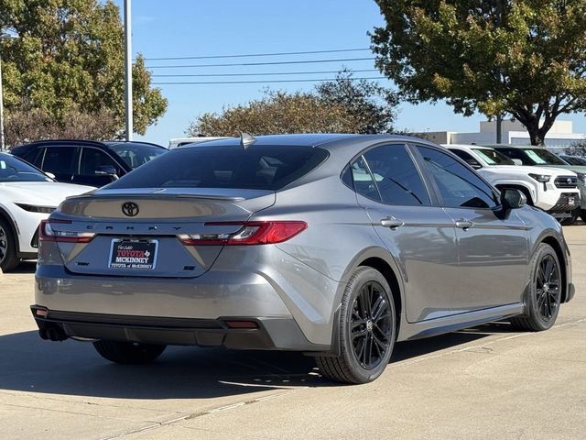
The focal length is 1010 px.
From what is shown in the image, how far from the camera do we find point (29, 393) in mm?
6344

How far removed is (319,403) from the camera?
592 centimetres

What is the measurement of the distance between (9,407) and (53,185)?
770 centimetres

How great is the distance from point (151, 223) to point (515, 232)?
3348 millimetres

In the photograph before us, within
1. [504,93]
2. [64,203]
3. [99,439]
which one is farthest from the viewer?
[504,93]

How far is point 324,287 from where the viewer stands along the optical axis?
5.97 meters

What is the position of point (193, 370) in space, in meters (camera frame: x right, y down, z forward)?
(-0.70, 1.05, 7.04)

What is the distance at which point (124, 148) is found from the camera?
1695 centimetres

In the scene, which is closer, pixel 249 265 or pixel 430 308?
pixel 249 265

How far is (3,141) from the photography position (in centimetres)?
3688

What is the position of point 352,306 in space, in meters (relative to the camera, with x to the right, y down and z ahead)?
(0.37, 0.53, 6.18)

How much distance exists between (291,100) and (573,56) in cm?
2156

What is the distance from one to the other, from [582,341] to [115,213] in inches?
158

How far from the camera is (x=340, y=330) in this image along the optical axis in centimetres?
605

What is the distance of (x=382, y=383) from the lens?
6457 mm

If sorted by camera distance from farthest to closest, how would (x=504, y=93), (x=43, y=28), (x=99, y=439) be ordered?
(x=43, y=28), (x=504, y=93), (x=99, y=439)

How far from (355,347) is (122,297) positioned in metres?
1.50

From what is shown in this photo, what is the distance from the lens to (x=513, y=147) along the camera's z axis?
22781 mm

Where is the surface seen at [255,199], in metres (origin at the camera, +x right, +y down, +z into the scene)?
(-0.22, -0.12, 5.90)

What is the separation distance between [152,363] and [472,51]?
979 inches

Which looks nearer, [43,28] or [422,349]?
[422,349]

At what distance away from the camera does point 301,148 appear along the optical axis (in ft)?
22.1
